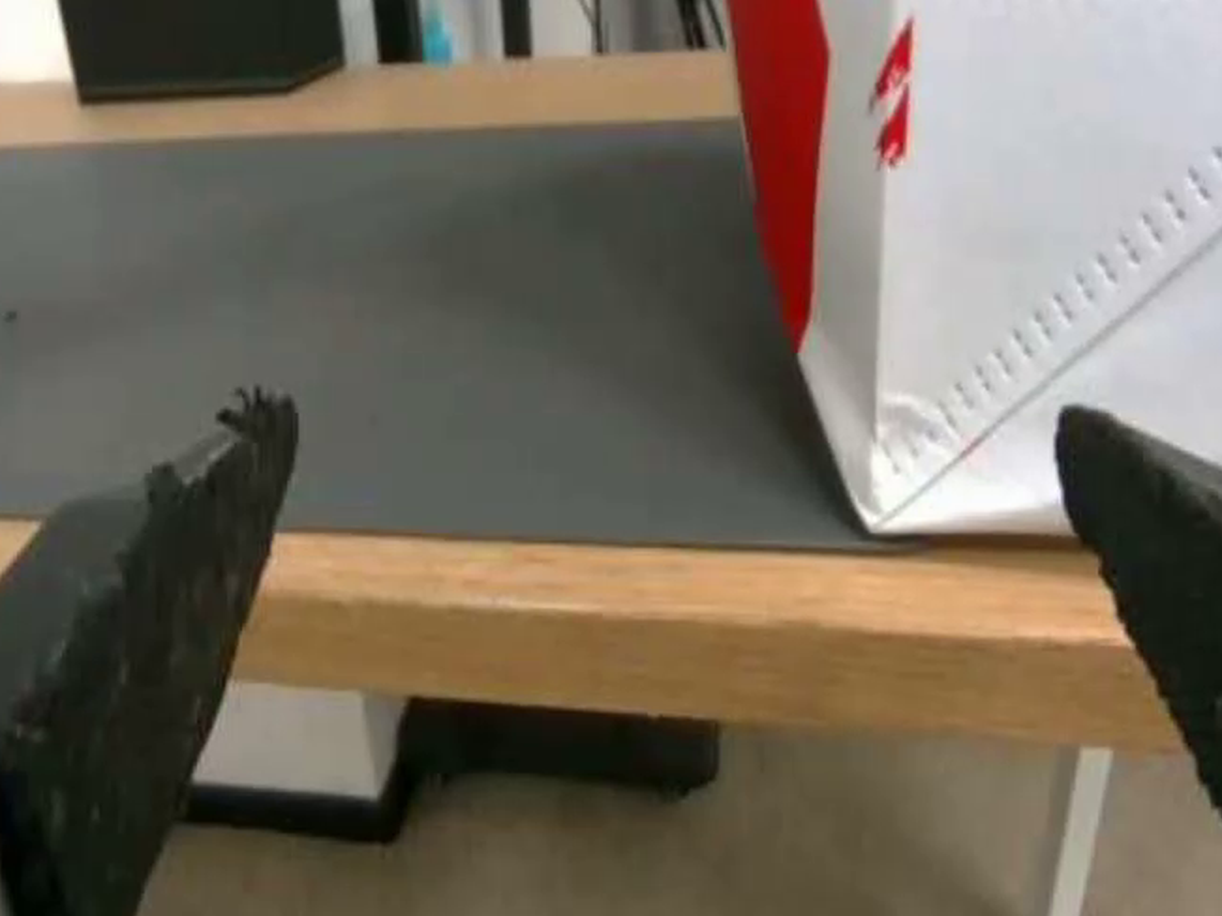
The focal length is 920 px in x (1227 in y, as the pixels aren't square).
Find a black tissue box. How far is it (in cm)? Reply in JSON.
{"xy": [218, 12], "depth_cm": 75.2}
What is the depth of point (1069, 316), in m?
0.22
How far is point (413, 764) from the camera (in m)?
1.26
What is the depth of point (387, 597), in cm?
25.5
